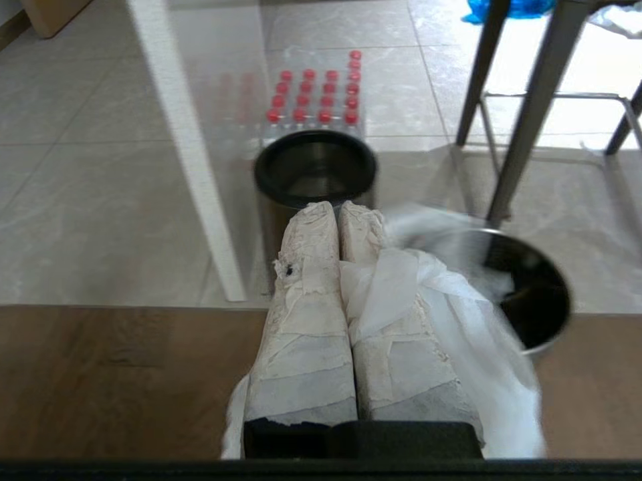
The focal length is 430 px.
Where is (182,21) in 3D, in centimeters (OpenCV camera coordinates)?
(-17.8, -28.0, 53.9)

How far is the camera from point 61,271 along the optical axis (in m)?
0.973

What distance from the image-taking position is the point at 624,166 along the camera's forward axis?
1190 mm

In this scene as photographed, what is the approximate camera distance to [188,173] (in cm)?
65.1

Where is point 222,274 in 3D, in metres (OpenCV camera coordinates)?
(-0.194, 0.067, 0.835)

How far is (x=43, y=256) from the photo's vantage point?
3.302 ft

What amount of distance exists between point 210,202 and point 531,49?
1.562 metres

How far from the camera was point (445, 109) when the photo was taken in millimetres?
1404

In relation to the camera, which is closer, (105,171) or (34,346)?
(34,346)

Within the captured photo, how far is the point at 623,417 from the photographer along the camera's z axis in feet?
2.428

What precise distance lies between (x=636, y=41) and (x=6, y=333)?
2.280 metres

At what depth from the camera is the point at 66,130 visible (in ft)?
4.544

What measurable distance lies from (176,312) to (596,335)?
83.1cm

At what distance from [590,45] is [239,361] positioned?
179.6 cm

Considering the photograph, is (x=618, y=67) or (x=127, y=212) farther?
(x=618, y=67)

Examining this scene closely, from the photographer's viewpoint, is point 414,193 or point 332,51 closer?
point 414,193

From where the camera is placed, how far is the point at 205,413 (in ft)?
2.459

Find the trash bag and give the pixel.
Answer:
(444, 301)
